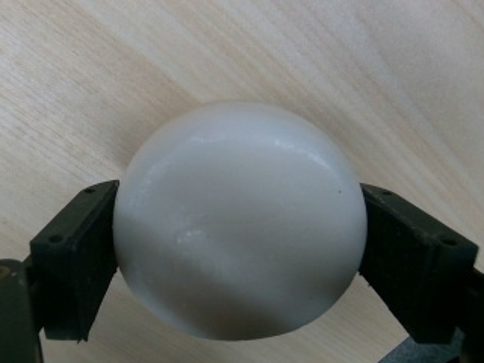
**Question:** need width of the round pale soap
No need to be exact.
**Answer:** Something like 6 centimeters.

